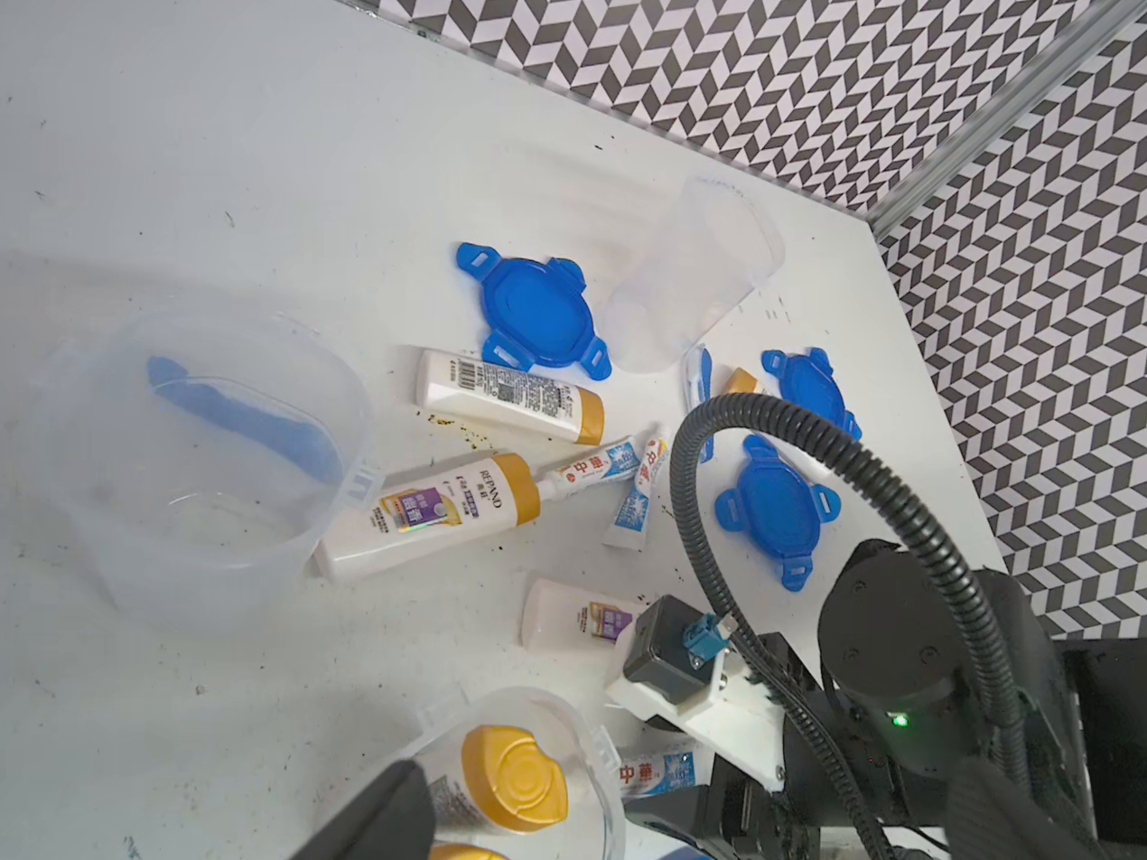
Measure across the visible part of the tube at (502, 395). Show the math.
Actual size ≈ 12.4 cm
Opposite edges: (418, 377), (604, 418)
Apparent size = √((604 − 418)² + (418 − 377)²) = 190 px
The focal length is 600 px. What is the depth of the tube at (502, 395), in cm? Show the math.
Distance = focal length × actual size / apparent size = 600 × 12.4 / 190 = 39.2 cm
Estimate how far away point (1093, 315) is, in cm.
70.8
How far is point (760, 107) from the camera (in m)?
0.699
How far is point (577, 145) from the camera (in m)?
0.579
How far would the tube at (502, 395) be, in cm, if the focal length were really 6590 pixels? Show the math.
Distance = focal length × actual size / apparent size = 6590 × 12.4 / 190 = 430.1 cm
